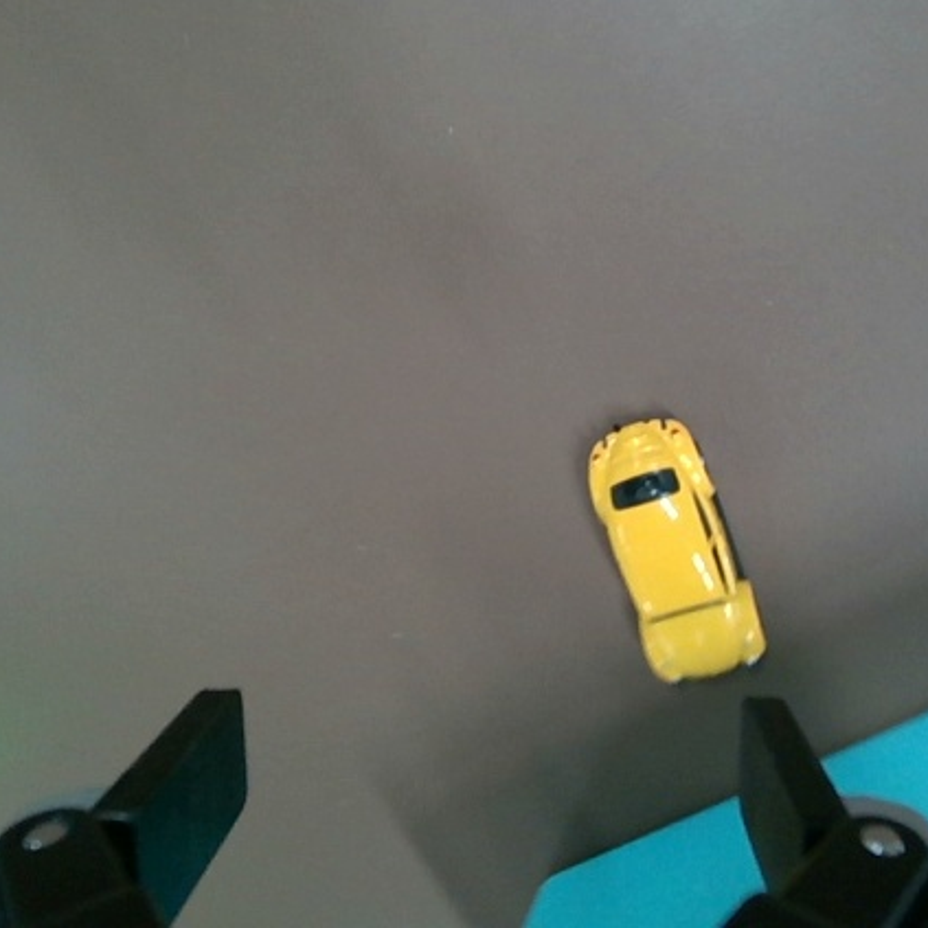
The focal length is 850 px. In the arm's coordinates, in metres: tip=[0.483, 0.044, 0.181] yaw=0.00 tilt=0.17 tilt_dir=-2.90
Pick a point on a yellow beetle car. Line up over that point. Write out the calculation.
Yellow beetle car: at (650, 483)
Going straight down, the gripper lands at: (594, 494)
Error right in the picture ≈ 0.022 m
Error up in the picture ≈ 0.006 m
Picture right, in the arm's axes = (cos(yaw), sin(yaw)) = (cos(0.00), sin(0.00)) = (1.000, 0.000)
Picture up, in the arm's axes = (-sin(yaw), cos(yaw)) = (0.000, 1.000)
Move = error right × picture right + error up × picture up = 0.022 × (1.000, 0.000) + 0.006 × (0.000, 1.000) = (0.022, 0.006) m
Target = tip + move = (0.483, 0.044) + (0.022, 0.006) = (0.505, 0.050) m
Distance to move = √(0.022² + 0.006²) = 0.023 m
Lined up before moving (within 0.02 m)? 0.023 ≥ 0.02, so no
